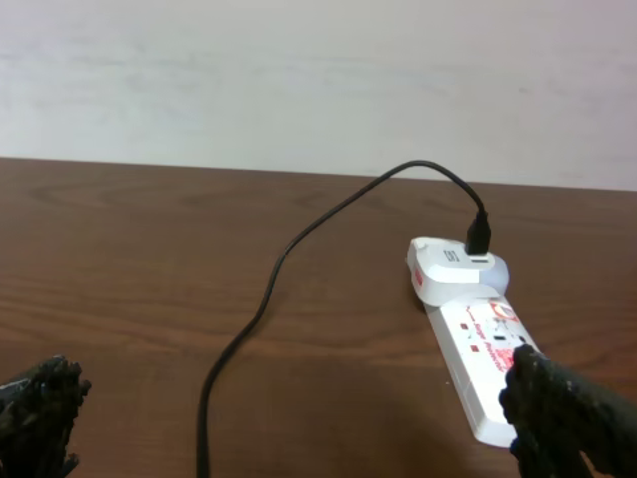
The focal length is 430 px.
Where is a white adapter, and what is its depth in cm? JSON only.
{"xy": [461, 280], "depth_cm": 33.1}
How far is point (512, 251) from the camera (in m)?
0.462
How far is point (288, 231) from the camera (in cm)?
47.8
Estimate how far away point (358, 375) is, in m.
0.308
